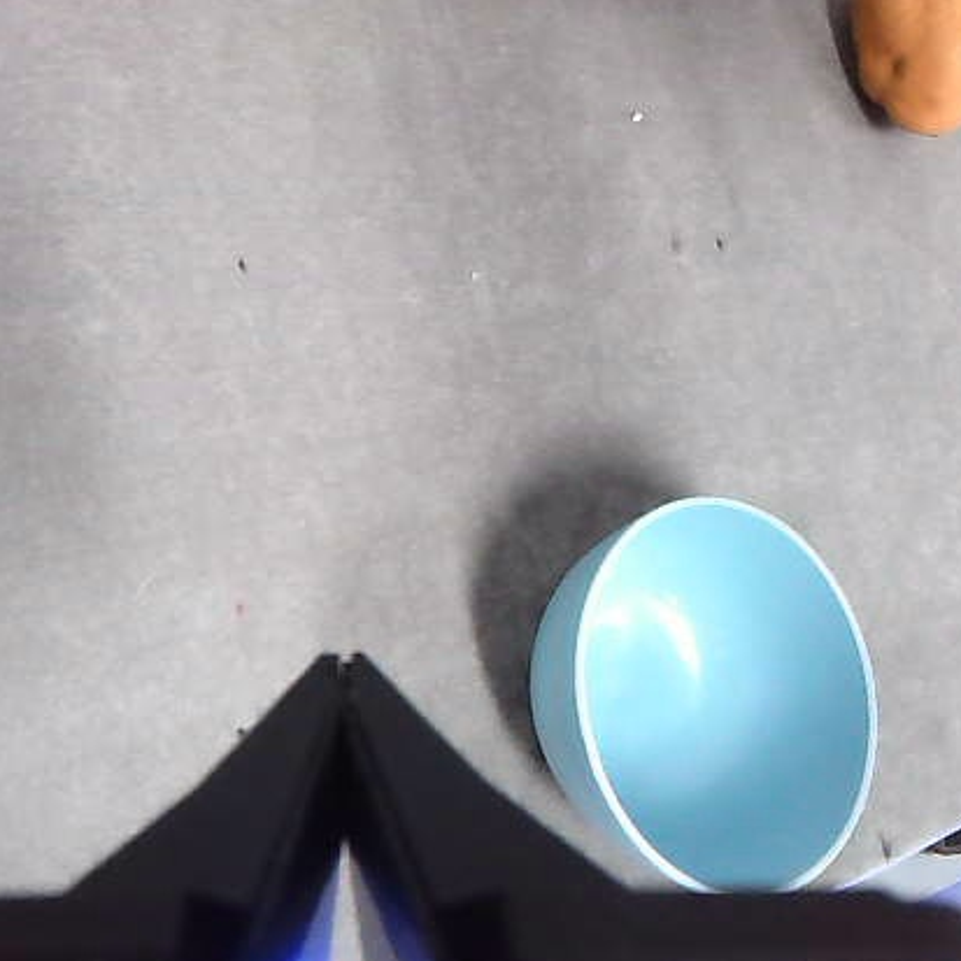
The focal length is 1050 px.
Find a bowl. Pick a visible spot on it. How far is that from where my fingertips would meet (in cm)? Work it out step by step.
Where the fingertips would meet: pixel (349, 730), depth: about 12.3 cm
Bowl: pixel (708, 696), depth: about 37.3 cm
Forward = object depth - fingertip depth = 37.3 - 12.3 = 25.0 cm
Right of the fingertips: about 12.8 cm
Down from the fingertips: about 4.8 cm
Straight-line distance = sqrt(forward^2 + right^2 + down^2) = sqrt(25.0^2 + 12.8^2 + 4.8^2) = 28.5 cm
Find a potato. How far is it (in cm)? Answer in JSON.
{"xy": [934, 29], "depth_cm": 46.4}
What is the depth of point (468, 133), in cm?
38.9
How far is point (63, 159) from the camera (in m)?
0.319
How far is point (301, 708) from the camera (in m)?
0.114
